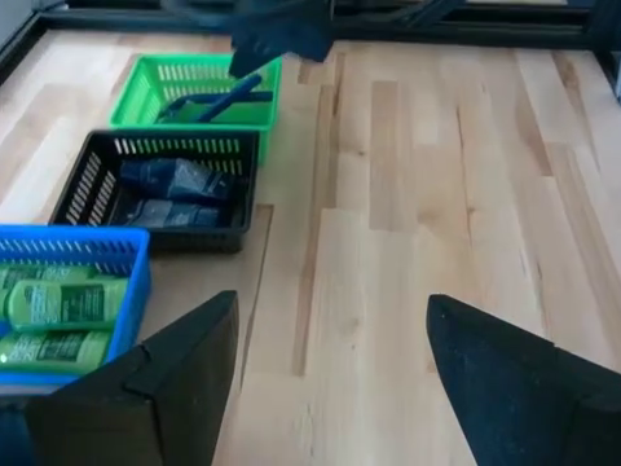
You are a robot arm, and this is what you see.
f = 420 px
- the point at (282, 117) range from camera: 47 cm
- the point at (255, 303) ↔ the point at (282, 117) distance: 23 cm
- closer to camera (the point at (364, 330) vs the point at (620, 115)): the point at (364, 330)
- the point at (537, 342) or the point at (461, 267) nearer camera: the point at (537, 342)
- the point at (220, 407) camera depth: 9 cm
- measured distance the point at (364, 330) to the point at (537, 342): 25 cm
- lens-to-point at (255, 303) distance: 33 cm
